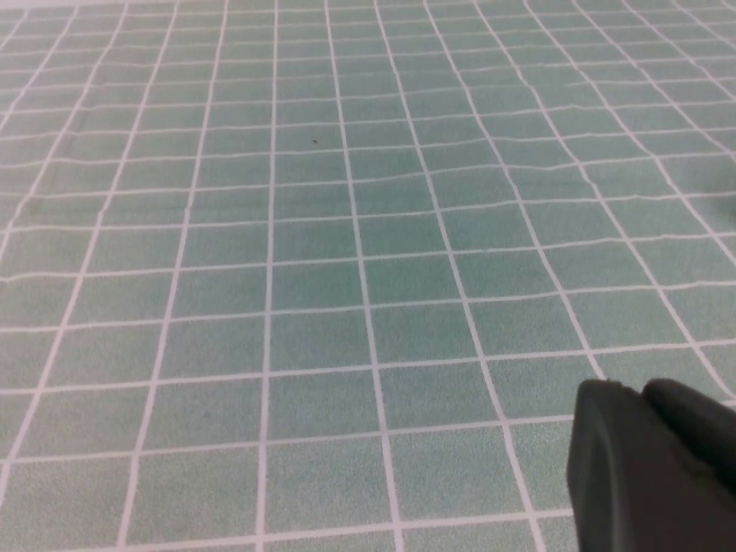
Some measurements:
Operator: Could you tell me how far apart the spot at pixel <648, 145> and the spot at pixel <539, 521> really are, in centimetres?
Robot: approx. 27.0cm
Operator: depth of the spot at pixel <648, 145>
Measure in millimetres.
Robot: approx. 415mm
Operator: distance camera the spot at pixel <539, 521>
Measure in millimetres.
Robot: approx. 229mm
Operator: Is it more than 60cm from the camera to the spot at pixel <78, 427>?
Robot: no
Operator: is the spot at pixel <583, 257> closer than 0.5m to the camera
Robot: yes
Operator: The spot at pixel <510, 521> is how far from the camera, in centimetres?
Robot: approx. 22.9cm
